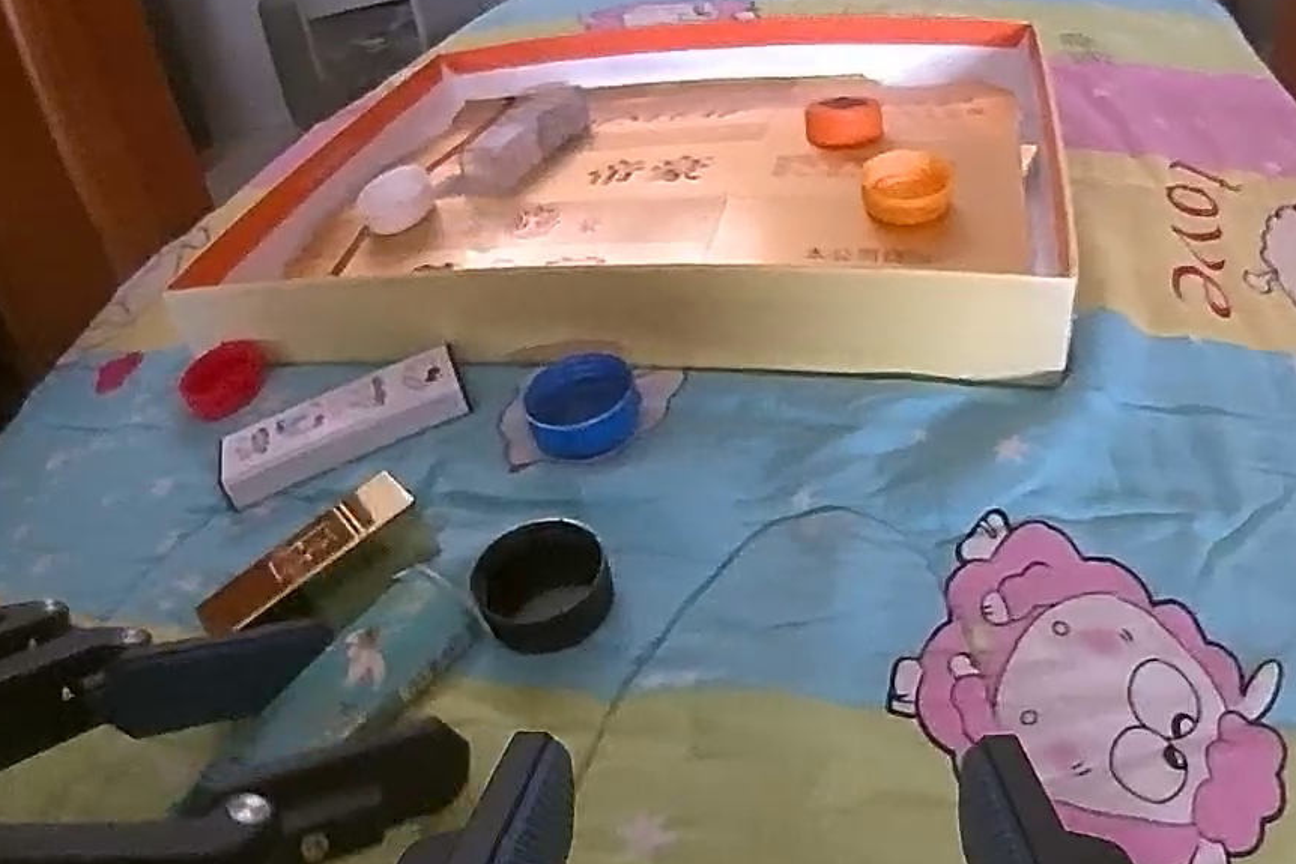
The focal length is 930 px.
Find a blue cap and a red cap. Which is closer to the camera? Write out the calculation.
Blue cap: at (578, 403), depth ≈ 23.9 cm
Red cap: at (227, 376), depth ≈ 26.7 cm
Depths: 23.9 < 26.7
Closer to the camera: blue cap
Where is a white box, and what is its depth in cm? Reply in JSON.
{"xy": [411, 397], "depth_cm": 24.5}
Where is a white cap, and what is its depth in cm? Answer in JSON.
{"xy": [394, 200], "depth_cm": 32.2}
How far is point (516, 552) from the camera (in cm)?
19.8
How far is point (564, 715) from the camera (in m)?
0.178
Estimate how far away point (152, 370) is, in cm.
29.0
